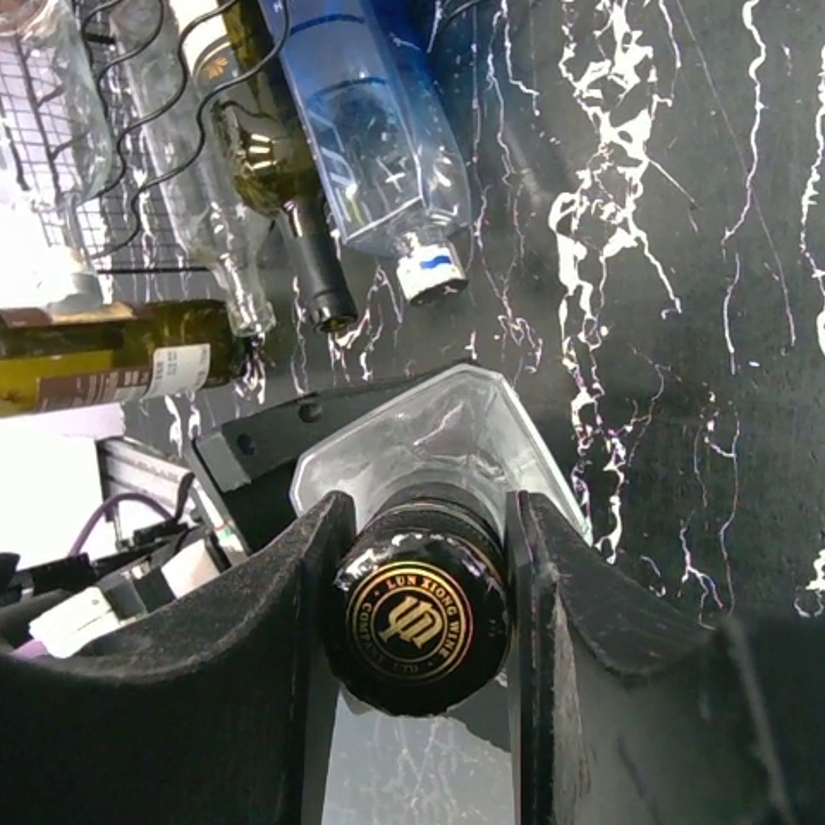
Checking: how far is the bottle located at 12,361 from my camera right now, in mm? 484 millimeters
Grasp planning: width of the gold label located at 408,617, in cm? 1.9 centimeters
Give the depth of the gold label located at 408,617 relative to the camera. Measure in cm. 11.2 centimeters
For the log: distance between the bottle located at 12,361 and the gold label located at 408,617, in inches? 18.8 inches
